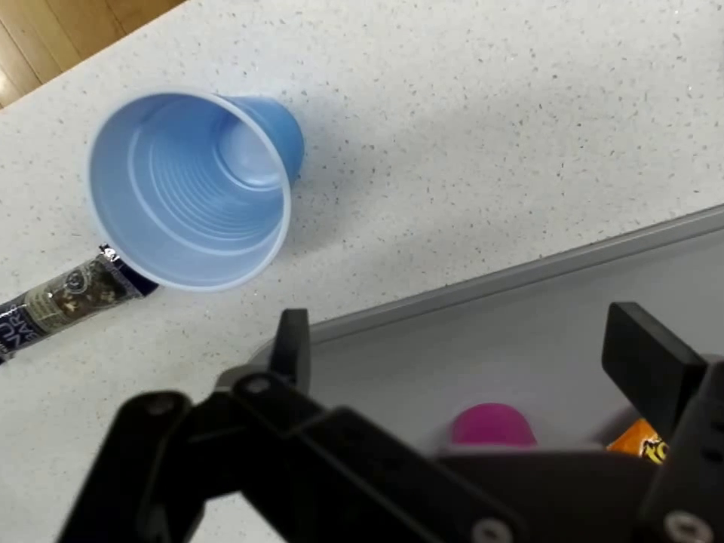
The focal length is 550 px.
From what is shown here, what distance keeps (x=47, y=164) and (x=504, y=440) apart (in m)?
0.361

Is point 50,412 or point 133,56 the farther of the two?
point 50,412

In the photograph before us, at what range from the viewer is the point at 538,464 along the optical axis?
0.092 metres

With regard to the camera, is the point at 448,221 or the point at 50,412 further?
the point at 50,412

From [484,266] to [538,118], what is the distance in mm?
99

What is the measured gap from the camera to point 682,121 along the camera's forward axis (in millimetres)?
319

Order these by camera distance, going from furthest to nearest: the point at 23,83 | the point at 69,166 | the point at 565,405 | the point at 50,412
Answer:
the point at 23,83 → the point at 50,412 → the point at 565,405 → the point at 69,166

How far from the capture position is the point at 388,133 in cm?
33.5

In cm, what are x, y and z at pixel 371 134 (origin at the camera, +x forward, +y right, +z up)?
(33.6, 0.6, 8.4)

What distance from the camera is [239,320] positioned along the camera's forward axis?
0.400m

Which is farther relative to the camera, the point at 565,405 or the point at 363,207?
the point at 565,405

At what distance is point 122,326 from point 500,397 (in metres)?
0.285

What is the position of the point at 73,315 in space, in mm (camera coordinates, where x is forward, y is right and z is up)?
(389, -205, -31)

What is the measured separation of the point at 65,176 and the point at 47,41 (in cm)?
102.6

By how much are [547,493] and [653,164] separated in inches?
11.86

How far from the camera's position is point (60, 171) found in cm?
36.3

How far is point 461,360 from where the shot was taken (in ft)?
1.295

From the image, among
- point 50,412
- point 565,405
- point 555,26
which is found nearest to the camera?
point 555,26

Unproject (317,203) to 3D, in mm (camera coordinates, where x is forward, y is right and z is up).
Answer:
(358, -29, 45)

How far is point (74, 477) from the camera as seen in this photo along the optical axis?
0.480 metres

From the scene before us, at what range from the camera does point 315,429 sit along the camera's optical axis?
9.3 cm

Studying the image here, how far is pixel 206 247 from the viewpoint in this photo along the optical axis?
0.282m

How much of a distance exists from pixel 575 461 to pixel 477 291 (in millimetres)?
267
